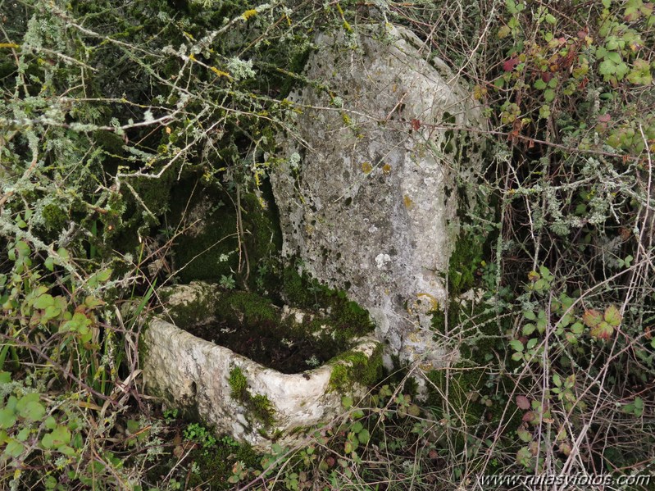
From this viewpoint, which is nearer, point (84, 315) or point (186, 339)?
point (84, 315)

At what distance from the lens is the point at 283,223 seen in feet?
10.4

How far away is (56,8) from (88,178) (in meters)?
1.02

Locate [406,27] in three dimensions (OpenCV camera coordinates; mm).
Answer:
(466, -1292, 2994)

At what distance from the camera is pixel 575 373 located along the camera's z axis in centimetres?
258

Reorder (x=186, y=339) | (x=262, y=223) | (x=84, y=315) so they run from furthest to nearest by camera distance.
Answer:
(x=262, y=223), (x=186, y=339), (x=84, y=315)

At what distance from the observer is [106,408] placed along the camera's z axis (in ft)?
7.85

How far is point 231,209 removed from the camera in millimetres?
3383

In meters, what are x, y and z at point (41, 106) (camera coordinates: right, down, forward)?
(-1.42, -0.69, 2.52)

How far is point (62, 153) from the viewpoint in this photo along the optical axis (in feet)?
9.45

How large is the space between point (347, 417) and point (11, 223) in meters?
1.95

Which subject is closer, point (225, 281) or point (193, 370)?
point (193, 370)

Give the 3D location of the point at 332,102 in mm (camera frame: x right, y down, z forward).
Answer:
(27, -772, 2736)

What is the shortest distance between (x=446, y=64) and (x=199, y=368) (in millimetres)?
2141

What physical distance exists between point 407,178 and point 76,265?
179 cm

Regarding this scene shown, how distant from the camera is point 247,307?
307cm

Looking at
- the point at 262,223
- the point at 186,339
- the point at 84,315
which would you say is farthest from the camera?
the point at 262,223

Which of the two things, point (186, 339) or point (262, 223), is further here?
point (262, 223)

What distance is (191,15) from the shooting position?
2.78 metres

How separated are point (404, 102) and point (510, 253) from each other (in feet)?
3.46

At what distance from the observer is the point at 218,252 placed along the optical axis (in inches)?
134

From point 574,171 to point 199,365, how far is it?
2.30 m

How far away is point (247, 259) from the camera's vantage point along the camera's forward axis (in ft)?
10.7
